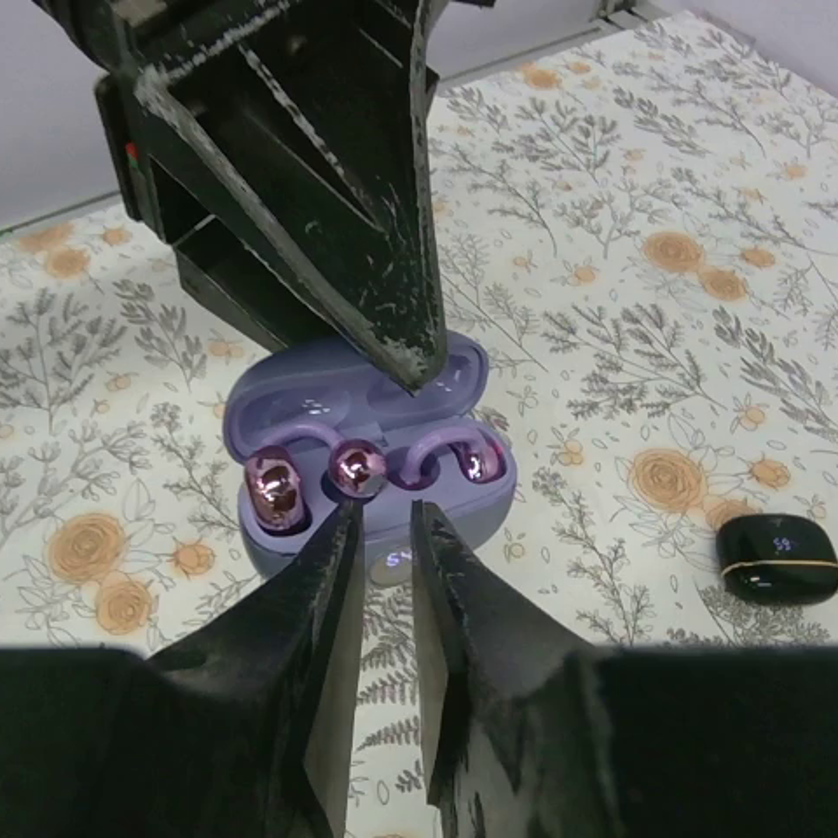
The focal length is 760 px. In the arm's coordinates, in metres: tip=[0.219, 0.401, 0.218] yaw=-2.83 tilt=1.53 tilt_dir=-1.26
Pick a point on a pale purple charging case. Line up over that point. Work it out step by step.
Pale purple charging case: pixel (318, 384)
Going straight down, the gripper lands at: (387, 557)
Offset right in the picture ≈ -0.014 m
Offset up in the picture ≈ 0.032 m
Picture right, in the arm's axes = (cos(yaw), sin(yaw)) = (cos(-2.83), sin(-2.83)) = (-0.952, -0.307)
Picture up, in the arm's axes = (-sin(yaw), cos(yaw)) = (0.307, -0.952)
Move = offset right * picture right + offset up * picture up = -0.014 * (-0.952, -0.307) + 0.032 * (0.307, -0.952) = (0.023, -0.026) m
Goal = tip + move = (0.219, 0.401) + (0.023, -0.026) = (0.242, 0.375) m
Distance to move = sqrt(0.023^2 + (-0.026)^2) = 0.035 m
Already lined up (within 0.02 m)? 0.035 >= 0.02, so no
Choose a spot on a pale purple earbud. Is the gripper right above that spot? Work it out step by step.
Pale purple earbud: pixel (477, 454)
Going straight down, the gripper lands at: (387, 557)
Offset right in the picture ≈ 0.021 m
Offset up in the picture ≈ 0.022 m
Picture right, in the arm's axes = (cos(yaw), sin(yaw)) = (cos(-2.83), sin(-2.83)) = (-0.952, -0.307)
Picture up, in the arm's axes = (-sin(yaw), cos(yaw)) = (0.307, -0.952)
Move = offset right * picture right + offset up * picture up = 0.021 * (-0.952, -0.307) + 0.022 * (0.307, -0.952) = (-0.013, -0.027) m
Goal = tip + move = (0.219, 0.401) + (-0.013, -0.027) = (0.206, 0.374) m
Distance to move = sqrt((-0.013)^2 + (-0.027)^2) = 0.030 m
Lined up (within 0.02 m)? 0.030 >= 0.02, so no
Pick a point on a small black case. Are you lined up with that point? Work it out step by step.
Small black case: pixel (776, 550)
Going straight down, the gripper lands at: (387, 557)
Offset right in the picture ≈ 0.176 m
Offset up in the picture ≈ 0.090 m
Picture right, in the arm's axes = (cos(yaw), sin(yaw)) = (cos(-2.83), sin(-2.83)) = (-0.952, -0.307)
Picture up, in the arm's axes = (-sin(yaw), cos(yaw)) = (0.307, -0.952)
Move = offset right * picture right + offset up * picture up = 0.176 * (-0.952, -0.307) + 0.090 * (0.307, -0.952) = (-0.140, -0.140) m
Goal = tip + move = (0.219, 0.401) + (-0.140, -0.140) = (0.079, 0.261) m
Distance to move = sqrt((-0.140)^2 + (-0.140)^2) = 0.198 m
Lined up (within 0.02 m)? 0.198 >= 0.02, so no
